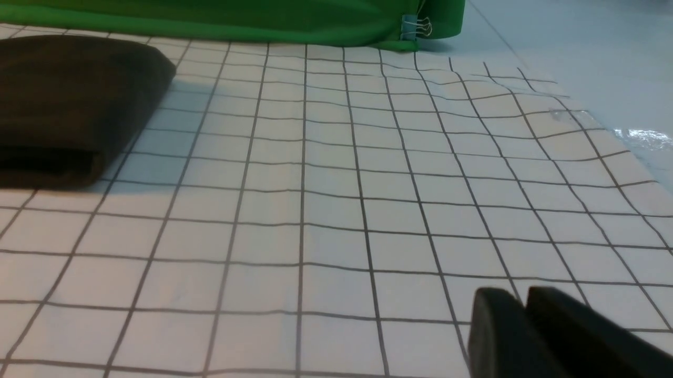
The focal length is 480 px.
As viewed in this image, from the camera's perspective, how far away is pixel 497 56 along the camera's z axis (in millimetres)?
686

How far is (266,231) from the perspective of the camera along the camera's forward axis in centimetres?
33.9

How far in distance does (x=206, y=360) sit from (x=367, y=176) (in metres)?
0.21

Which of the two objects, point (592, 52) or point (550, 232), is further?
point (592, 52)

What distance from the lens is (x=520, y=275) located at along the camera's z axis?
0.33 metres

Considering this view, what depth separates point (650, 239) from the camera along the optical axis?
38.4cm

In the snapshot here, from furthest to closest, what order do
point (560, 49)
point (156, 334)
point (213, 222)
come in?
point (560, 49)
point (213, 222)
point (156, 334)

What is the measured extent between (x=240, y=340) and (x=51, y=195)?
0.618 ft

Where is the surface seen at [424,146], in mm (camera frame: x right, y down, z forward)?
(76, -50, 464)

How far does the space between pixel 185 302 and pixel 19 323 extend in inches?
3.35

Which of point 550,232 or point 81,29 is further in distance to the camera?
point 81,29

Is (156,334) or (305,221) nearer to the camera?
(156,334)

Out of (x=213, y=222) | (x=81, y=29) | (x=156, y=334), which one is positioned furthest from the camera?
(x=81, y=29)

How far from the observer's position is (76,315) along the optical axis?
0.871 ft

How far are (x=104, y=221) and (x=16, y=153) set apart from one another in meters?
0.09

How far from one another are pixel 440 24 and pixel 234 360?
1.780ft

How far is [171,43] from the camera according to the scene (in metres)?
0.59

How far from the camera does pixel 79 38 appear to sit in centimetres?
43.9

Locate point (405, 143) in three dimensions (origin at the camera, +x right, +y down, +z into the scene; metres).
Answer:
(0.057, -0.053, 0.464)

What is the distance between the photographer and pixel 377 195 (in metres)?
0.39

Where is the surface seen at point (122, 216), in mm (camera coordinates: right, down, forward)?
(-156, 13, 335)

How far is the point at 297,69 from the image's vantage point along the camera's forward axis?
573 millimetres

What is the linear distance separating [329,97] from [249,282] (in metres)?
0.28
